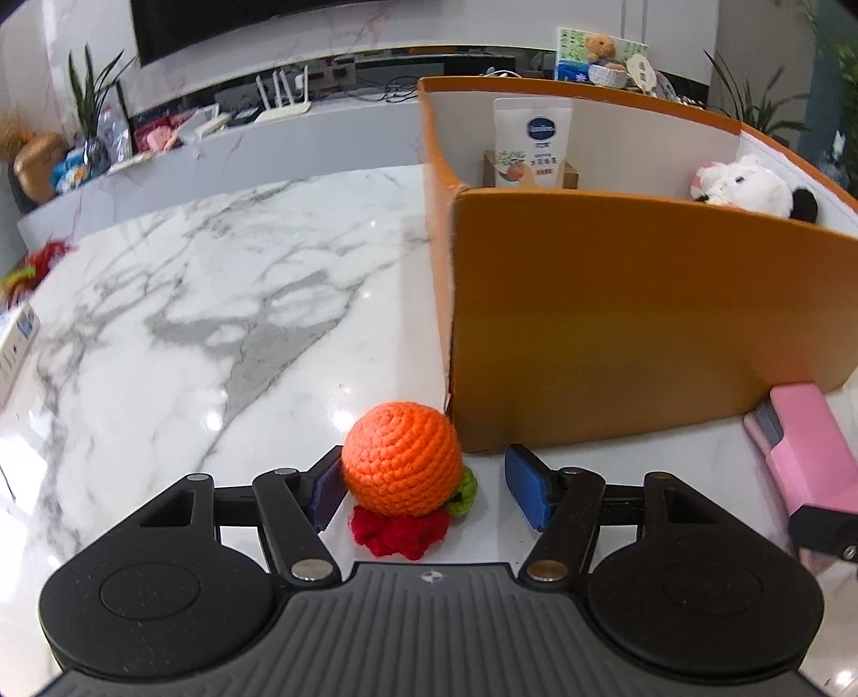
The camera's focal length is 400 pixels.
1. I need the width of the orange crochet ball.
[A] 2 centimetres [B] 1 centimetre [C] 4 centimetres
C
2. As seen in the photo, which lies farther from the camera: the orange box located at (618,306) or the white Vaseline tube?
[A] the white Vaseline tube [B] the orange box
A
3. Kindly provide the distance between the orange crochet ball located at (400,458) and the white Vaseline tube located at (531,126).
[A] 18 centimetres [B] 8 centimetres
A
